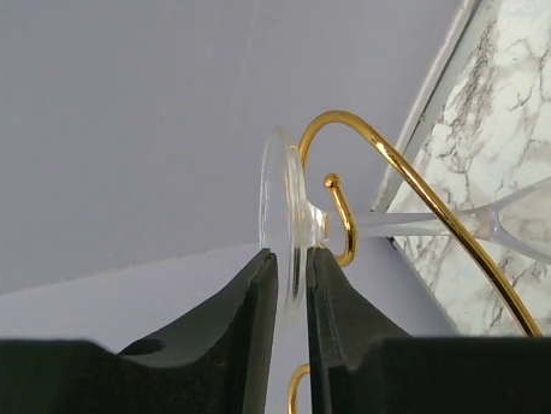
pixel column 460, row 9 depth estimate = 20 in
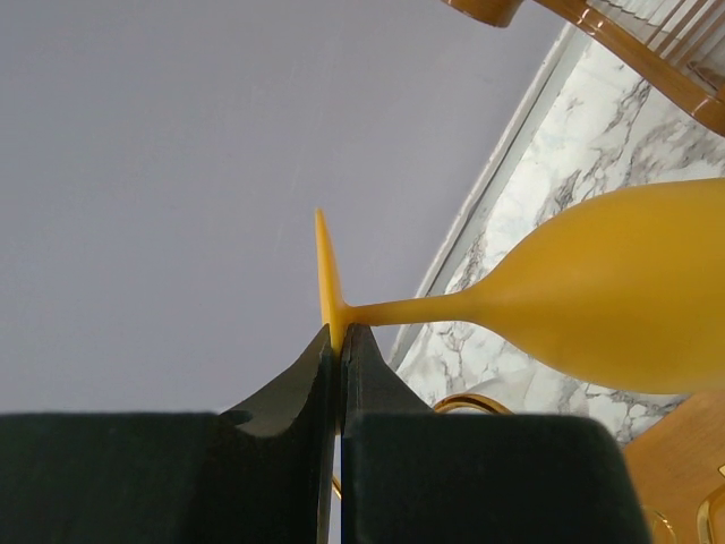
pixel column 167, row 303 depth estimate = 19 in
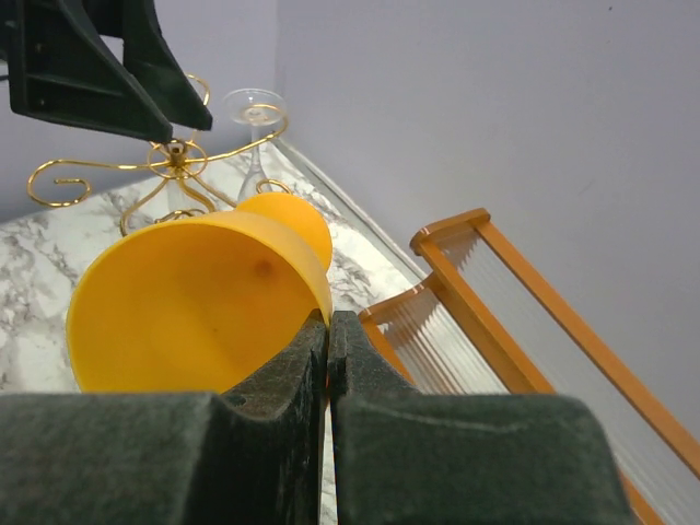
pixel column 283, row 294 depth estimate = 7 in
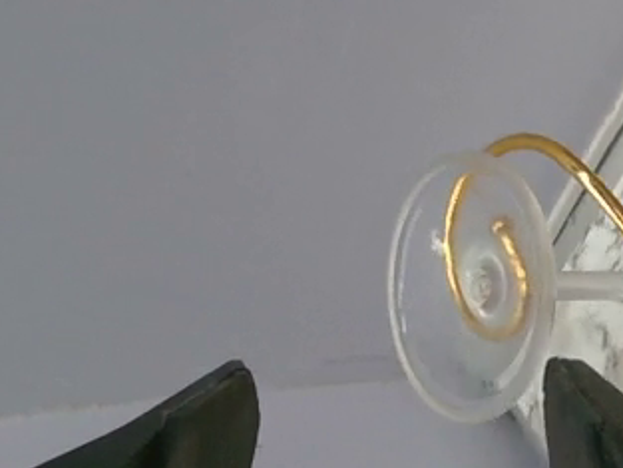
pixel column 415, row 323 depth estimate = 9 in
